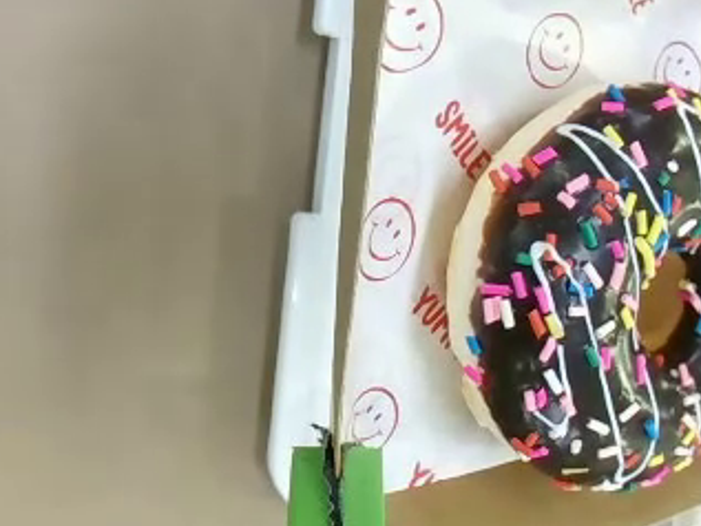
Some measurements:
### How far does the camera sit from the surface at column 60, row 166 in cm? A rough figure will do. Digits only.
39

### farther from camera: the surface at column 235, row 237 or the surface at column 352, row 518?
surface at column 235, row 237

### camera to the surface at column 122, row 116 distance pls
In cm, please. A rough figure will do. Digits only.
41

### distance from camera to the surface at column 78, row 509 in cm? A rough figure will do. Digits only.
42

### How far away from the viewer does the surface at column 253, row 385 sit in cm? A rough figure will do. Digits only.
46

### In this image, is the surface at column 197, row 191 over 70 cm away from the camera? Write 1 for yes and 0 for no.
0

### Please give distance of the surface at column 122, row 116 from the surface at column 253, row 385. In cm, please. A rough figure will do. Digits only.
17

